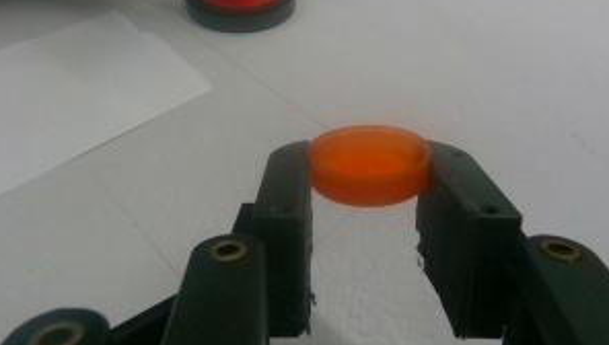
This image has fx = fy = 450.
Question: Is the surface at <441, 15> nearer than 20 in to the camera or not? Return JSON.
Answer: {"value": true}

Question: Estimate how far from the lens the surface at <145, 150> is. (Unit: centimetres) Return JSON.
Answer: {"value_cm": 20.0}

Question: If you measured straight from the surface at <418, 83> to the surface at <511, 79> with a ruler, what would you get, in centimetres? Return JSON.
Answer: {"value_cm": 5.3}

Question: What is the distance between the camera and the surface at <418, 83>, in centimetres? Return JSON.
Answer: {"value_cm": 23.4}

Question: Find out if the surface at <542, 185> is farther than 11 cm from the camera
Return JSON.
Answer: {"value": true}

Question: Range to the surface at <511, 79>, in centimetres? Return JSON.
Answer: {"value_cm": 23.8}

